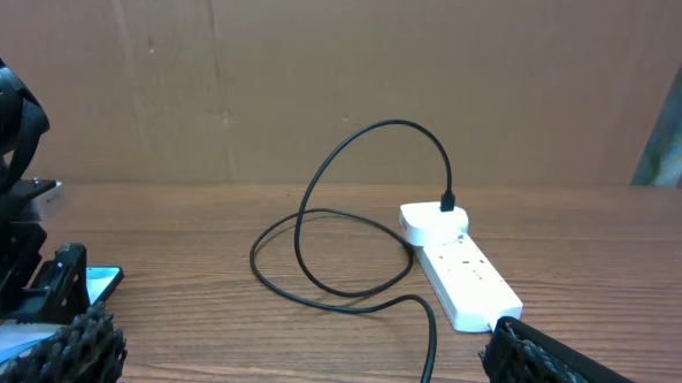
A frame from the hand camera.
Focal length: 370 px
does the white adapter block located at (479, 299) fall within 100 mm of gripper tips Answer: no
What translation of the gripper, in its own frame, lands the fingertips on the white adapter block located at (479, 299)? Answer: 148 mm right, 146 mm down, 192 mm forward
